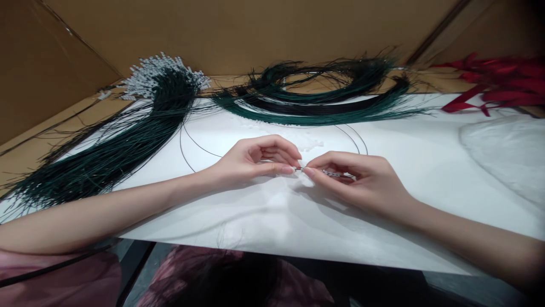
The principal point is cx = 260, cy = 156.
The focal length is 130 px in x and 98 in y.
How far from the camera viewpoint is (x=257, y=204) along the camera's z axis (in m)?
0.181

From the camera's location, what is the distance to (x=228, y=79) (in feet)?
1.403

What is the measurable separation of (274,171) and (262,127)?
0.492 feet

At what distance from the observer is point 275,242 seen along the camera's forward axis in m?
0.151

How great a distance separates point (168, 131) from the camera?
28.2 cm

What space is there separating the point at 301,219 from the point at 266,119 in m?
0.246

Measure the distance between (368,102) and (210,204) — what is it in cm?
43.1

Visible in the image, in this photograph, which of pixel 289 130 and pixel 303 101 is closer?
pixel 289 130

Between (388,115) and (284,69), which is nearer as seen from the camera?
(388,115)

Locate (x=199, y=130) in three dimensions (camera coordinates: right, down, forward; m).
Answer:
(-0.132, -0.074, 0.290)

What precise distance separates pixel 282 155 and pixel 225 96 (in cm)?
30.6

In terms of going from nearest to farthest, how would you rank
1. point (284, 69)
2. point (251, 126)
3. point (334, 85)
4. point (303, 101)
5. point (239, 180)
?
point (239, 180), point (251, 126), point (303, 101), point (334, 85), point (284, 69)

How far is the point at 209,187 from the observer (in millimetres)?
164

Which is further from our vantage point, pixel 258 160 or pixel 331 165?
pixel 258 160

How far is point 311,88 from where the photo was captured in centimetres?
35.0

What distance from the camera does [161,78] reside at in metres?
0.346

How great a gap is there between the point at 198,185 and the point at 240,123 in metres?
0.198

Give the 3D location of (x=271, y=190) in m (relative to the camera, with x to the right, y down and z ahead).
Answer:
(0.016, 0.065, 0.192)

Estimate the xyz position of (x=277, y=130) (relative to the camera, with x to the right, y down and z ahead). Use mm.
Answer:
(34, -69, 268)

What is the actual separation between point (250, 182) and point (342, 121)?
0.239 m

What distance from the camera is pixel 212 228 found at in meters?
0.167

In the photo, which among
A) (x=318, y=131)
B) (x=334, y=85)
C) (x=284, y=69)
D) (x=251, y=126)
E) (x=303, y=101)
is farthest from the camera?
(x=284, y=69)

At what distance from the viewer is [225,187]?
162mm
